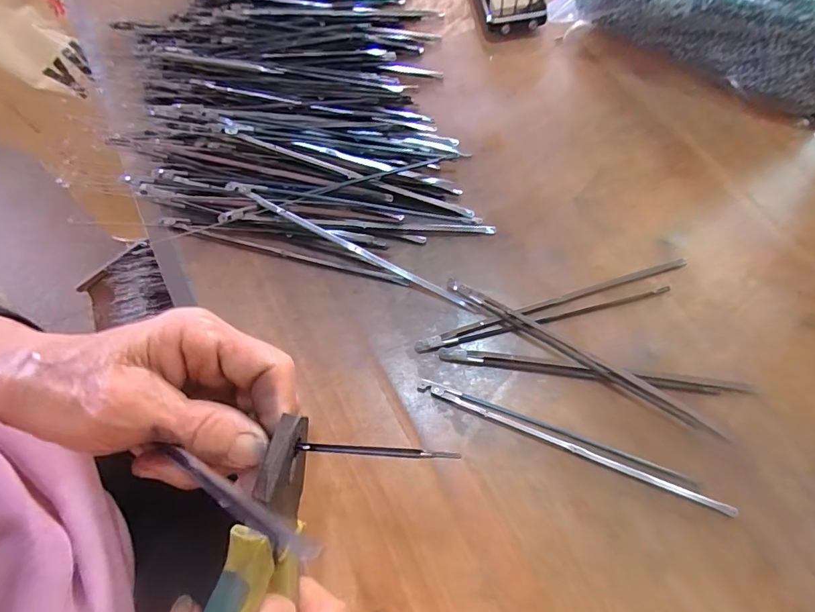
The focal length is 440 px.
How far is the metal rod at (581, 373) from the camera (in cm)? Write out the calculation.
Edge pixels: (438, 353), (751, 391)
Actual span ≈ 19.5 cm
Apparent span = √((751 − 438)² + (391 − 353)²) = 315 px
Depth = focal length × actual span / apparent span = 440 × 19.5 / 315 = 27.2 cm
